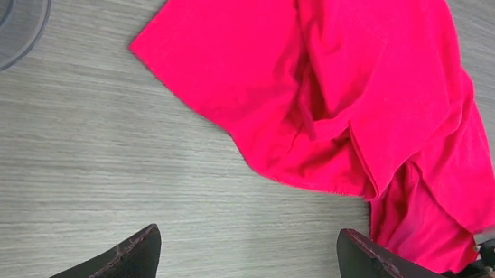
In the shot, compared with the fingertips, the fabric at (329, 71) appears higher.
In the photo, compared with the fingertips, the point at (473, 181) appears higher.
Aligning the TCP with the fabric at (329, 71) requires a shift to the right.
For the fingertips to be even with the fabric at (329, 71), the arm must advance 0.195 m.
